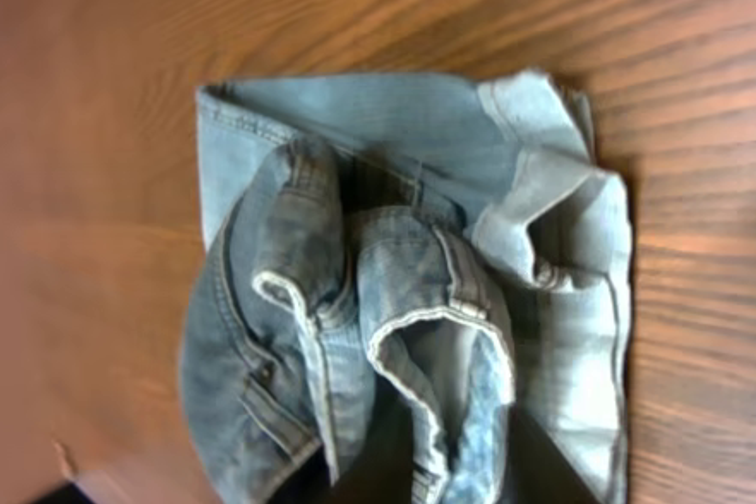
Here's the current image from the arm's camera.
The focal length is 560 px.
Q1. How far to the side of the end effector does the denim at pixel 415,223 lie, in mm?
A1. Left 15 mm.

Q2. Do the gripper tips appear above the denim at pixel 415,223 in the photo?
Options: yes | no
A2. no

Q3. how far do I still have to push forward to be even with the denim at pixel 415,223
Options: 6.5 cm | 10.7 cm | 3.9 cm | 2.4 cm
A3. 10.7 cm

